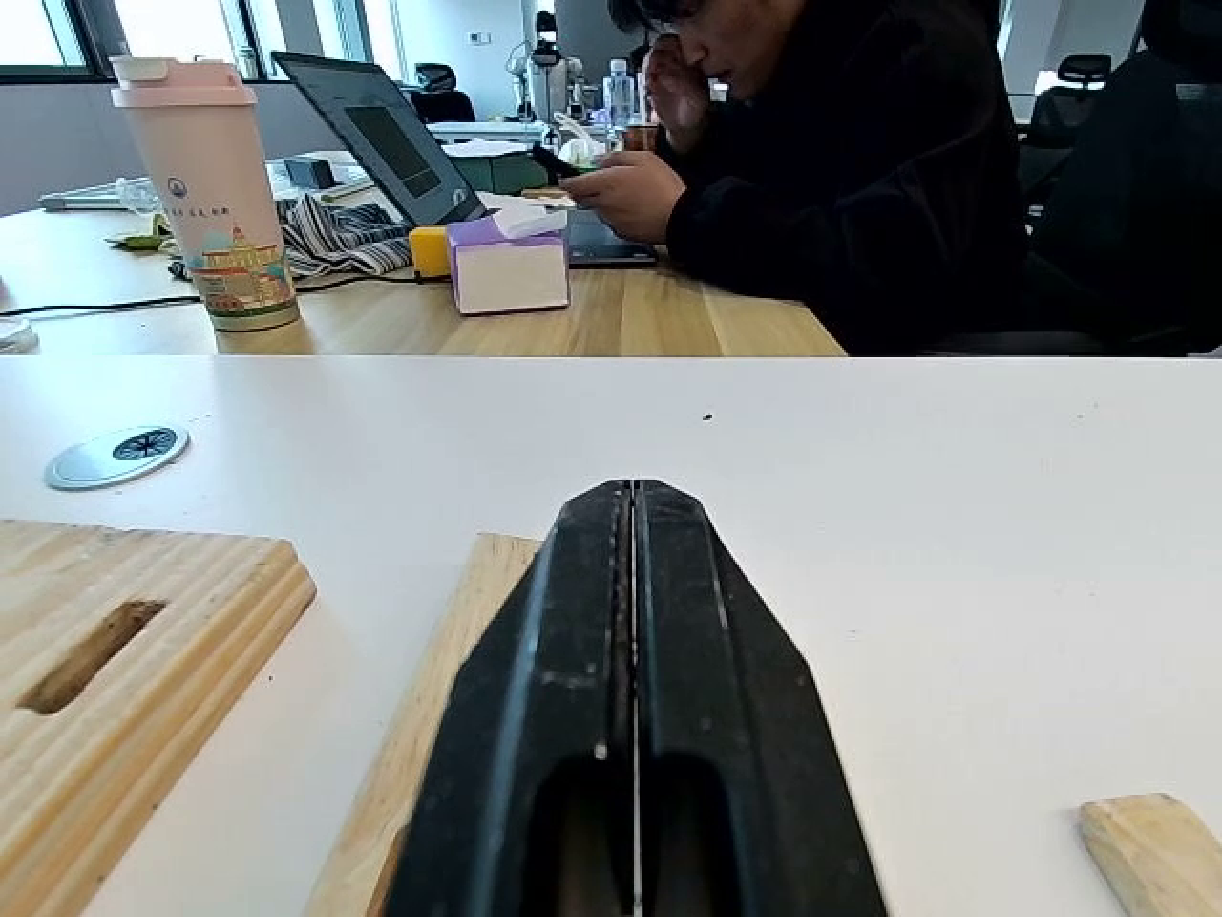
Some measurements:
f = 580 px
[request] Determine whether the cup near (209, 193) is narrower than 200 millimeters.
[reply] Yes.
